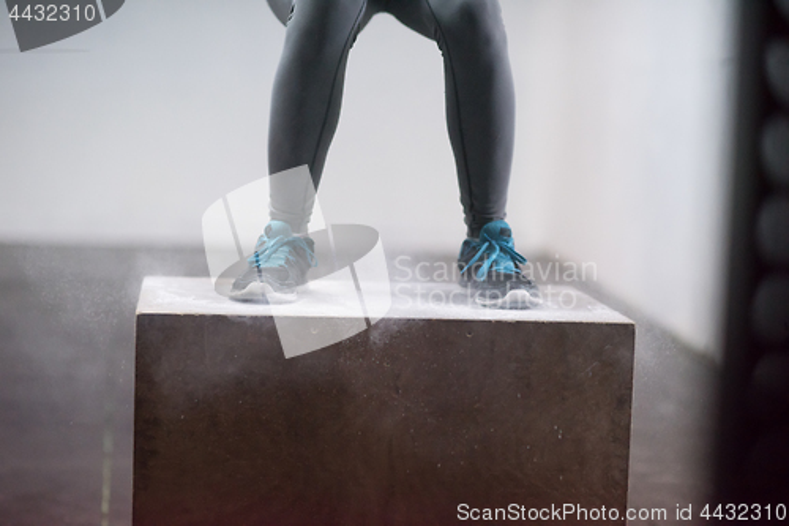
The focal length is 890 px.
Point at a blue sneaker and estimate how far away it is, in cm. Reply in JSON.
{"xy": [496, 269], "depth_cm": 132.5}
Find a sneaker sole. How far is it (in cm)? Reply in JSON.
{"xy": [510, 300], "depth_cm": 126.4}
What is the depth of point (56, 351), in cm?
170.5
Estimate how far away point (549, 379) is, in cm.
118.0
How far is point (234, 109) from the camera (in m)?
1.76
